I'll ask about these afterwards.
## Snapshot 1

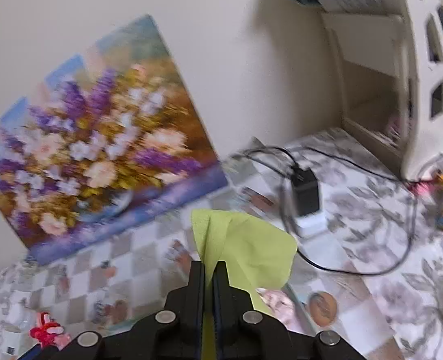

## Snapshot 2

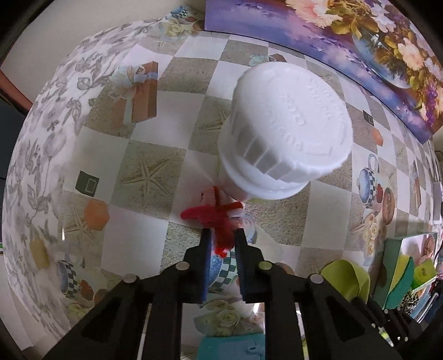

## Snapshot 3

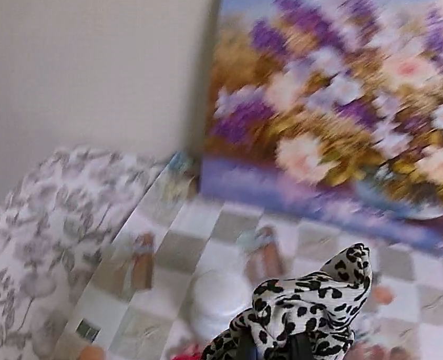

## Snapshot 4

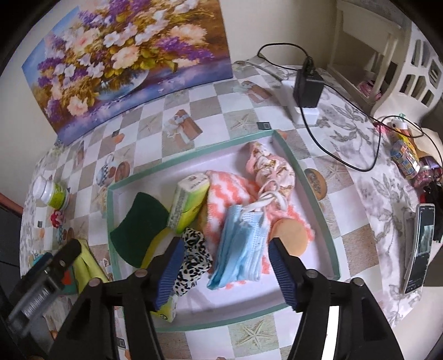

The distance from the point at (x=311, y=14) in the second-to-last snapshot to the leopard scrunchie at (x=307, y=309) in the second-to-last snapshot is 16 inches.
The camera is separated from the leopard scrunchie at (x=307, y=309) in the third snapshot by 4 inches.
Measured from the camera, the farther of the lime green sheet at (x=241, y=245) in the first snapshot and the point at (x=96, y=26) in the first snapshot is the point at (x=96, y=26) in the first snapshot.
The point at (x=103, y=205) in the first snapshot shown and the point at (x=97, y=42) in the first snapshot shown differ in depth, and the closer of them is the point at (x=97, y=42) in the first snapshot shown.
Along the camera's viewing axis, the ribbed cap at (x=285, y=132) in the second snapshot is 2 inches out.
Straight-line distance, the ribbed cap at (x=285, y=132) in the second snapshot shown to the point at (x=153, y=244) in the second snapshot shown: 5 inches.
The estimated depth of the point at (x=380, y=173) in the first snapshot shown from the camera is 17 inches.
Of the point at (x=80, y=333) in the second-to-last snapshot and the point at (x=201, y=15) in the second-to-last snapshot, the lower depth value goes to the point at (x=80, y=333) in the second-to-last snapshot.
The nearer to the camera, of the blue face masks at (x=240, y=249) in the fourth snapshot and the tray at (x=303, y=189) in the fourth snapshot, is the blue face masks.
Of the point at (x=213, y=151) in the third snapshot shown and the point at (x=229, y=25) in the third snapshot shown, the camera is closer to the point at (x=229, y=25) in the third snapshot shown.
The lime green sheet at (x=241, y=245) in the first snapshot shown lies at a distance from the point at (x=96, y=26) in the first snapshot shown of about 20 inches.
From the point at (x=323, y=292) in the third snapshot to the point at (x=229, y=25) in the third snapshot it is 16 inches.
